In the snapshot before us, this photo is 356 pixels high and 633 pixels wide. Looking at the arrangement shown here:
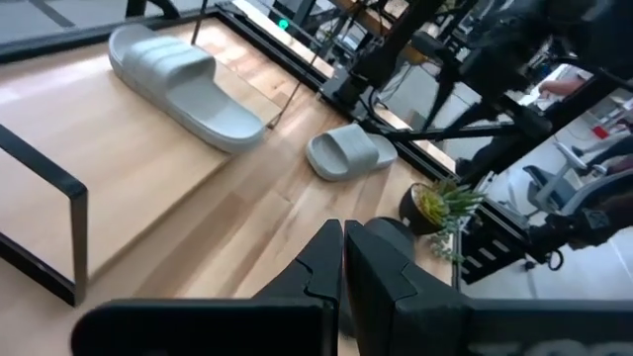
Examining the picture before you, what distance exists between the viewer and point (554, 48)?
33.2 centimetres

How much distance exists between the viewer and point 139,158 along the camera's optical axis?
36.9 cm

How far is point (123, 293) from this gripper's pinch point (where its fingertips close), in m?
0.307

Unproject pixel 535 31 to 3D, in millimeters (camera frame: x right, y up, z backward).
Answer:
(221, 153, -323)

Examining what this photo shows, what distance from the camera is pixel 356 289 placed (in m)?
0.083

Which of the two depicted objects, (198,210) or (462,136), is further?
(462,136)

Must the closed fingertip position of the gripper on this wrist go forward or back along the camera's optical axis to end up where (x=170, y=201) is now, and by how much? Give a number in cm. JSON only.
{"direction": "forward", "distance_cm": 24.6}

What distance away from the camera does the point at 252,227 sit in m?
0.444

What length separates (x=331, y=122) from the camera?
2.382 feet

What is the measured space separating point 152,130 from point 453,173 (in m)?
0.703

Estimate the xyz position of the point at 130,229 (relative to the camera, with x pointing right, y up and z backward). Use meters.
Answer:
(-0.186, -0.048, -0.314)

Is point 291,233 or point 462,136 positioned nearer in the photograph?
point 291,233

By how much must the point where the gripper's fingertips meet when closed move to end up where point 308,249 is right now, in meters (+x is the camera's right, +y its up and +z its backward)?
(-0.013, 0.002, 0.029)

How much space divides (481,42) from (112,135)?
0.432m

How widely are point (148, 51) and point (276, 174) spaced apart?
0.249 m

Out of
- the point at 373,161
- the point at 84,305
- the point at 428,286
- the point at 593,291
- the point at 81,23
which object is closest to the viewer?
the point at 428,286

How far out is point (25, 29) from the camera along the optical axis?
4.926 feet

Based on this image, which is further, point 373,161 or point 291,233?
point 373,161

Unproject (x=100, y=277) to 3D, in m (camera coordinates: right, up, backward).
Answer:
(-0.218, -0.096, -0.317)

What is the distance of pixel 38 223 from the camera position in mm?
277

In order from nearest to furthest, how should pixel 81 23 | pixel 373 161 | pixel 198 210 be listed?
pixel 198 210, pixel 373 161, pixel 81 23

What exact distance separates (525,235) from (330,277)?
0.924 m

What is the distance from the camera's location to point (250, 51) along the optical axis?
2.418 feet

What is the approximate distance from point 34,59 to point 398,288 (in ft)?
1.855

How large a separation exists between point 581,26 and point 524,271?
2.752 m

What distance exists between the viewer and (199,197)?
0.430m

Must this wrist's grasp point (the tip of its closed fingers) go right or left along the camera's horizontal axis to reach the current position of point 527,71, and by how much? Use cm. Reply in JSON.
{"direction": "right", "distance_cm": 20.2}
